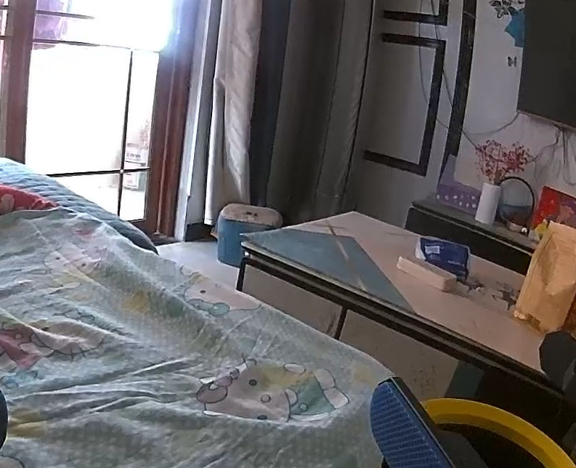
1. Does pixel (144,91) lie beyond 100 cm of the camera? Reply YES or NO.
YES
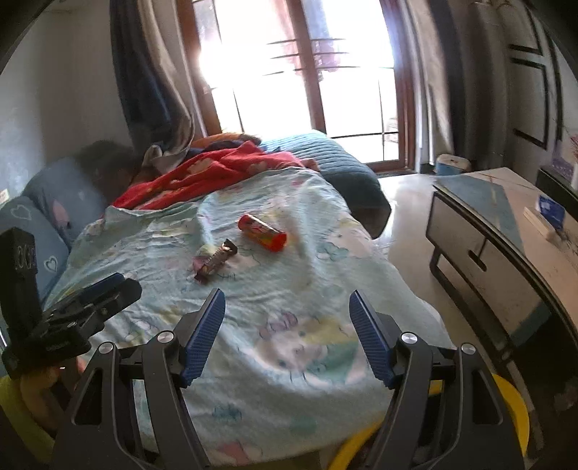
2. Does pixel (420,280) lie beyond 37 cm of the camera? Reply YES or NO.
YES
